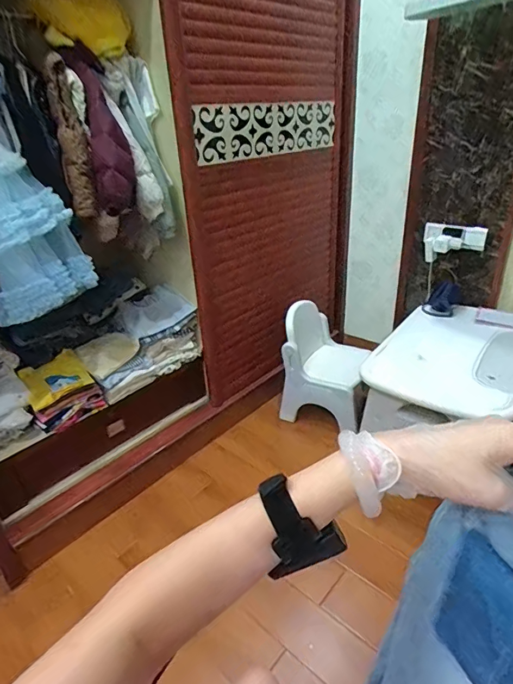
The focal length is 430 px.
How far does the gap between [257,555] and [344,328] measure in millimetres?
2105

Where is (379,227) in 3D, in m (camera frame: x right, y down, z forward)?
(0.621, -0.577, 2.148)

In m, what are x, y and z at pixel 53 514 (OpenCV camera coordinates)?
(-0.672, 0.570, 1.410)

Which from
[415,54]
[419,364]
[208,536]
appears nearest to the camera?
[208,536]

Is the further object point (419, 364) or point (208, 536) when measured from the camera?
point (419, 364)

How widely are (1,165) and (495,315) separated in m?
1.762

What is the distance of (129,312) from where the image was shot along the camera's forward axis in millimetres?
1686

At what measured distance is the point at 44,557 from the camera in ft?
4.554

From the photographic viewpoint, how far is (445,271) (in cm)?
184.7

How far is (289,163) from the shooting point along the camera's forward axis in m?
1.767

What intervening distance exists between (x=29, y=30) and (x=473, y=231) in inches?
65.34

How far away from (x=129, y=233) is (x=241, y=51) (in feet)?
2.448

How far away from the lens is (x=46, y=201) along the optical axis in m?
1.143

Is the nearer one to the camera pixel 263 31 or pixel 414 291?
pixel 263 31

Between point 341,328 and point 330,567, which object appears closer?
point 330,567

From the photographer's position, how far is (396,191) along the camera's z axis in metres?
2.042

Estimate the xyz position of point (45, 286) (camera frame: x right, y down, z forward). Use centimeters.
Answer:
(-54.3, -14.2, 109.5)

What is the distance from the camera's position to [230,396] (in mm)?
1893

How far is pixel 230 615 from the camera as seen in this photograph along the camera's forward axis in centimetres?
119.8

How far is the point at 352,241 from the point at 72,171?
1441 mm

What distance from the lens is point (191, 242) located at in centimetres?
154.7

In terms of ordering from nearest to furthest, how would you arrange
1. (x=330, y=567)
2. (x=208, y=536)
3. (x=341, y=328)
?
(x=208, y=536) → (x=330, y=567) → (x=341, y=328)

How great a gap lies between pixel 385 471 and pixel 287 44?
73.40 inches
